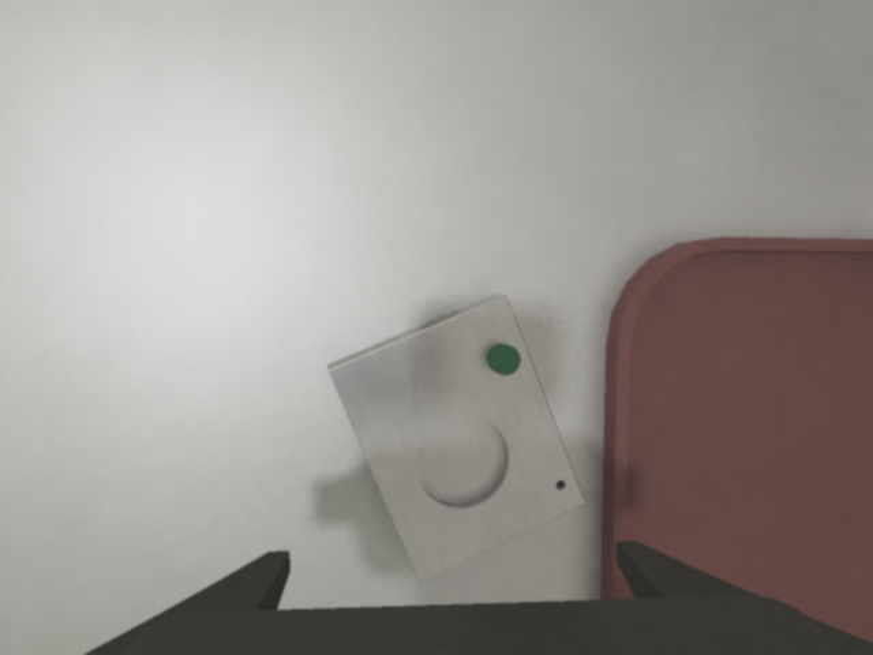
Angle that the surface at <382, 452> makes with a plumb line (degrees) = 90
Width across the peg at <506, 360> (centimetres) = 1.3
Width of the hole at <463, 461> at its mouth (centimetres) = 4.0
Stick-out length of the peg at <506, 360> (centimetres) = 0.7
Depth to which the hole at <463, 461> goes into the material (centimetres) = 0.6
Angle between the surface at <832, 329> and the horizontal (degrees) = 0
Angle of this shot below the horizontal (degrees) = 79
